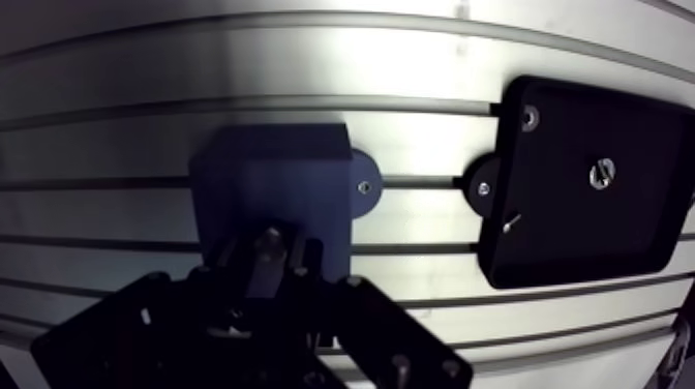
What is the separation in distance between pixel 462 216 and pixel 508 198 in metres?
0.04

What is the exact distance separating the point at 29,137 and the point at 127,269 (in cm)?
13.0

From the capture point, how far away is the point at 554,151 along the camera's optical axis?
0.24 m

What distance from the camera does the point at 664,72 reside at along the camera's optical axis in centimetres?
22.0

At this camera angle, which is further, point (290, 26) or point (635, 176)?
point (635, 176)

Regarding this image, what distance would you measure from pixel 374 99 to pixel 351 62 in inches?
1.11

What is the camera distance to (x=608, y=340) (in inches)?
13.16

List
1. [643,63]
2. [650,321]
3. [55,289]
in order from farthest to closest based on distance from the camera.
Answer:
[650,321] → [55,289] → [643,63]

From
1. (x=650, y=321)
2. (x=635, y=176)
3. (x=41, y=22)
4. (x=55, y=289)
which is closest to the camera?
(x=41, y=22)

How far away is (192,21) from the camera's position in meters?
0.21

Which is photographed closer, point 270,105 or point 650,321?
point 270,105

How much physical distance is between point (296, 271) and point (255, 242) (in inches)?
1.76

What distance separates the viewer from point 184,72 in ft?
0.71

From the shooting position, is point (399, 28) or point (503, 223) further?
point (503, 223)

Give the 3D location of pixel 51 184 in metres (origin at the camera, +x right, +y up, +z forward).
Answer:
(-0.226, 0.016, 0.245)

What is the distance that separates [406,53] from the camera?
0.22 metres

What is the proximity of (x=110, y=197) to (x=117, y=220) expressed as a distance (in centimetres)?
1.9

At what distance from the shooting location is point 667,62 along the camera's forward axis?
21.4 cm

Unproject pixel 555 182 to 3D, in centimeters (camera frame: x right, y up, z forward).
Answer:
(15.0, 1.6, 25.1)

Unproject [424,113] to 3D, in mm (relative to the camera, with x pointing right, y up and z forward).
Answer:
(49, 56, 233)

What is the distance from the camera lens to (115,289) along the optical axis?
0.923 feet

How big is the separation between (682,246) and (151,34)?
0.49 m

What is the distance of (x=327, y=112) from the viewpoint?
230 mm
